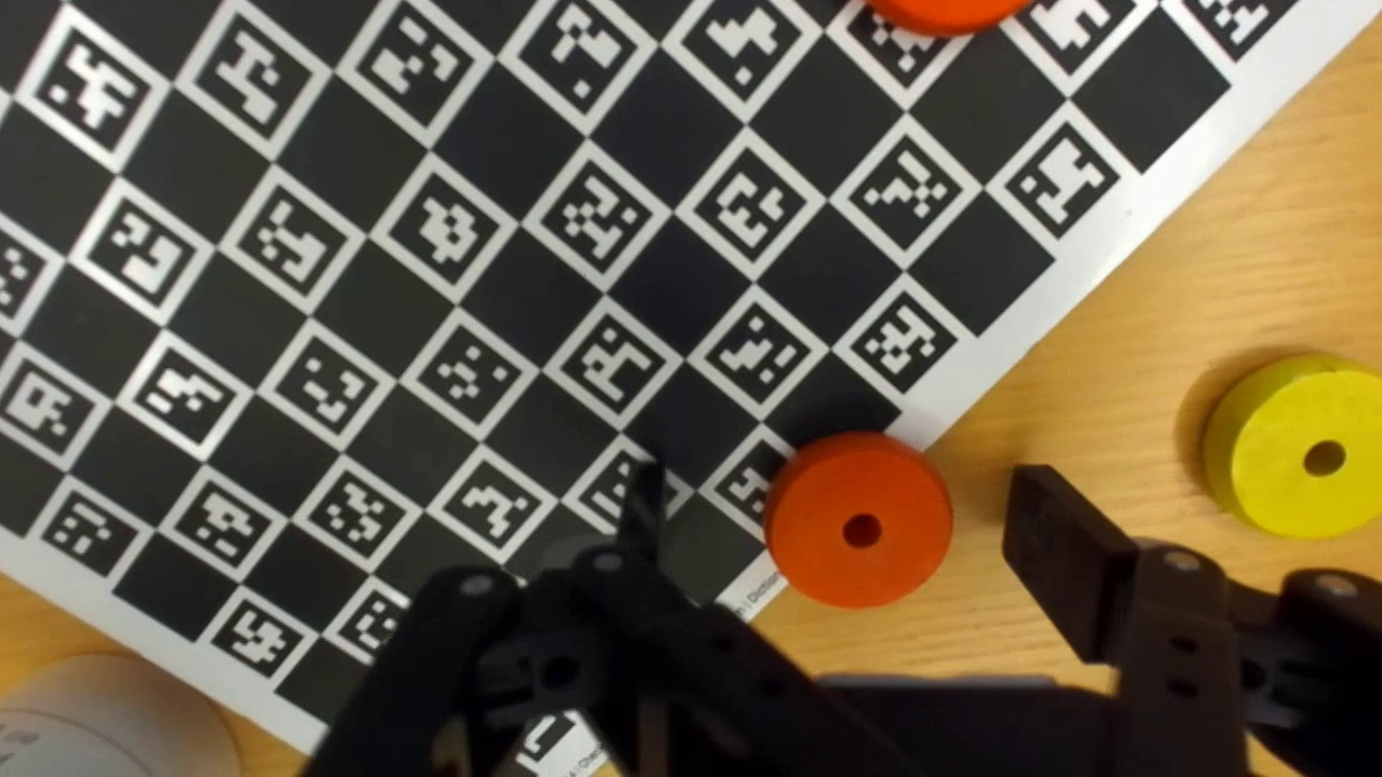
**Question:** When pixel columns are numbered from the right, which object has the smaller column index, the orange block at pixel column 821, row 556 or the yellow block at pixel column 1301, row 459?
**Answer:** the yellow block

**Question:** Is the strip of image to the left of the yellow block at pixel column 1301, row 459 narrower than the strip to its right?
**Answer:** no

